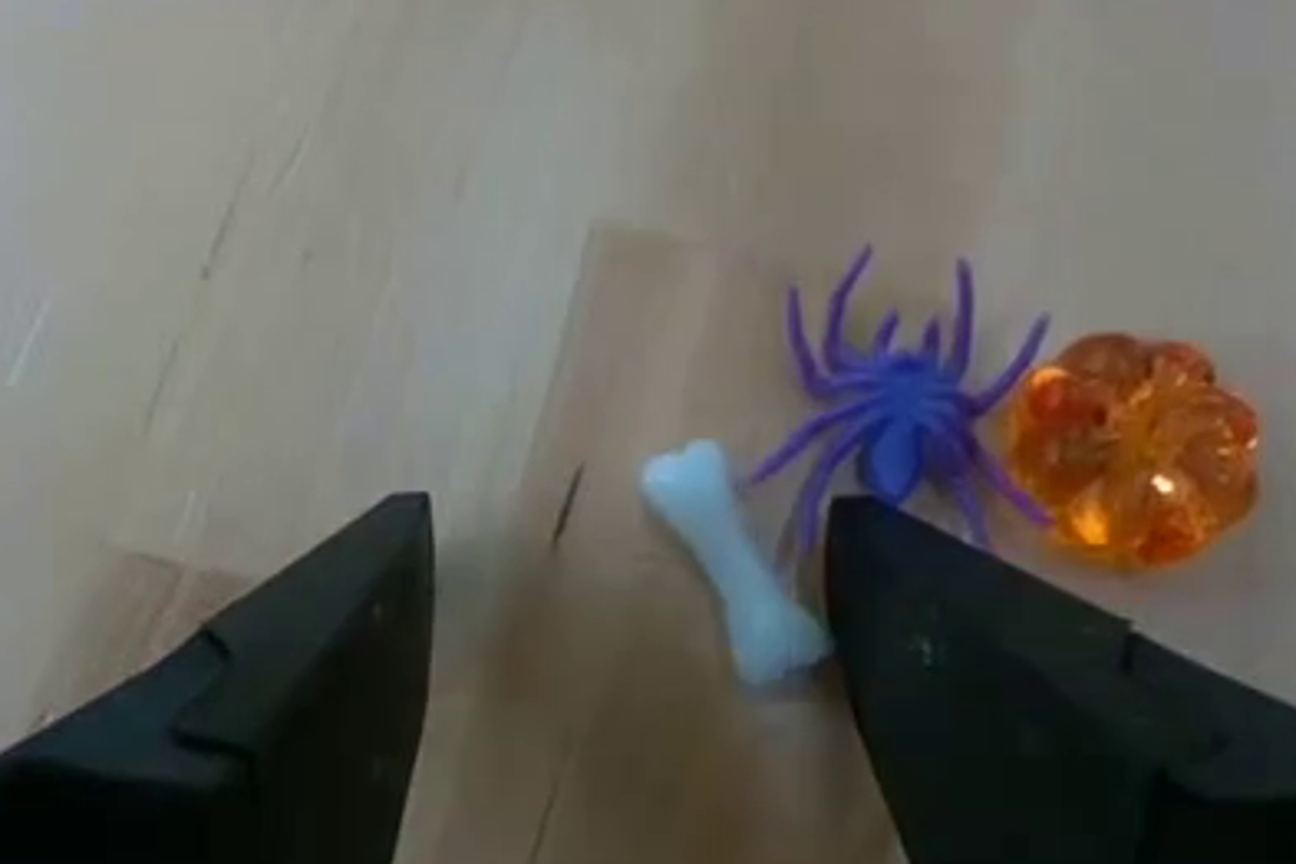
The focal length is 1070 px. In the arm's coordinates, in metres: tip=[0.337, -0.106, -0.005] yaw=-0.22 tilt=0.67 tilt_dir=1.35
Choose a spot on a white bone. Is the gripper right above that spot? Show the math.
White bone: at (733, 562)
Spot straight below the gripper: (634, 544)
Gap right in the picture ≈ 0.010 m
Gap up in the picture ≈ -0.002 m
Picture right, in the arm's axes = (cos(yaw), sin(yaw)) = (cos(-0.22), sin(-0.22)) = (0.976, -0.218)
Picture up, in the arm's axes = (-sin(yaw), cos(yaw)) = (0.218, 0.976)
Move = gap right * picture right + gap up * picture up = 0.010 * (0.976, -0.218) + (-0.002) * (0.218, 0.976) = (0.009, -0.004) m
Target = tip + move = (0.337, -0.106) + (0.009, -0.004) = (0.346, -0.110) m
Length of the move = sqrt(0.009^2 + (-0.004)^2) = 0.010 m
Lined up (within 0.02 m)? 0.010 < 0.02, so yes
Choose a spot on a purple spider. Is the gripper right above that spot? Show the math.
Purple spider: at (898, 397)
Spot straight below the gripper: (634, 544)
Gap right in the picture ≈ 0.028 m
Gap up in the picture ≈ 0.016 m
Picture right, in the arm's axes = (cos(yaw), sin(yaw)) = (cos(-0.22), sin(-0.22)) = (0.976, -0.218)
Picture up, in the arm's axes = (-sin(yaw), cos(yaw)) = (0.218, 0.976)
Move = gap right * picture right + gap up * picture up = 0.028 * (0.976, -0.218) + 0.016 * (0.218, 0.976) = (0.031, 0.010) m
Target = tip + move = (0.337, -0.106) + (0.031, 0.010) = (0.368, -0.096) m
Length of the move = sqrt(0.031^2 + 0.010^2) = 0.033 m
Lined up (within 0.02 m)? 0.033 >= 0.02, so no
